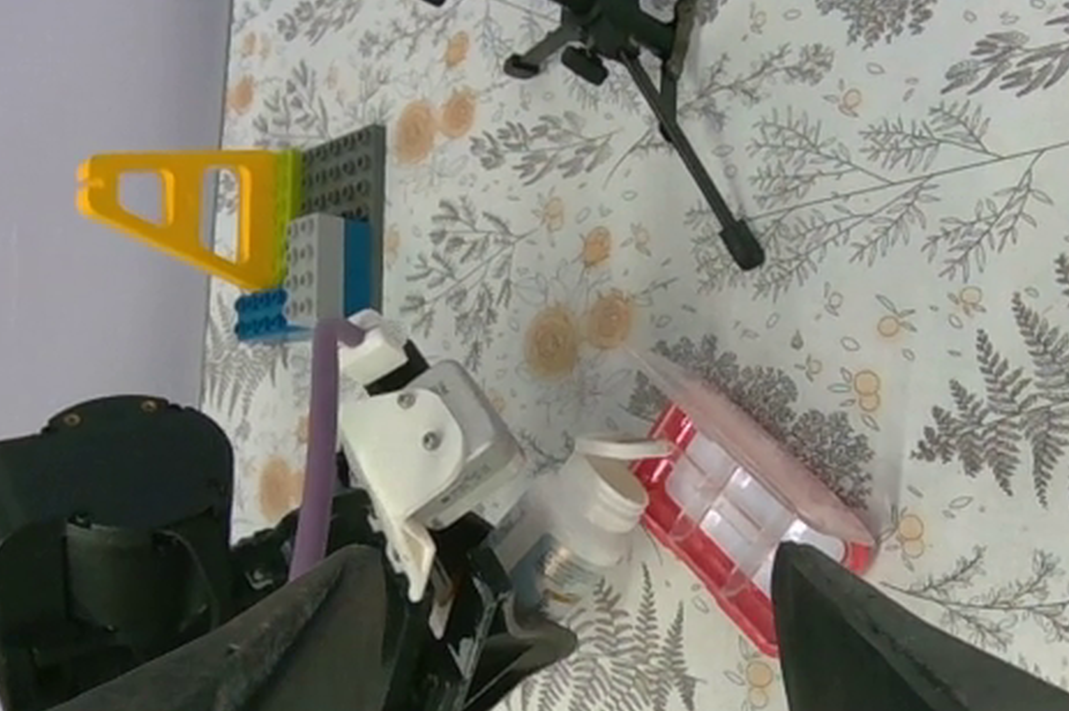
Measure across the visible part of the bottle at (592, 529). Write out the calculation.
Physical span ≈ 4.9 cm
Endpoints: (542, 476), (621, 560)
Span in the image = √((621 − 542)² + (560 − 476)²) = 115 px
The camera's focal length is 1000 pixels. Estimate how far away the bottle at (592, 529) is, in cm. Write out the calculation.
Distance = focal length × physical span / span in the image = 1000 × 4.9 / 115 = 42.6 cm
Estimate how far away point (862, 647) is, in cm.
10.4
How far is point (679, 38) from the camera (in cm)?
45.0
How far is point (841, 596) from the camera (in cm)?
11.8
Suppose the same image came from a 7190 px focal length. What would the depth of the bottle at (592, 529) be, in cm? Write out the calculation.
Distance = focal length × physical span / span in the image = 7190 × 4.9 / 115 = 306.4 cm
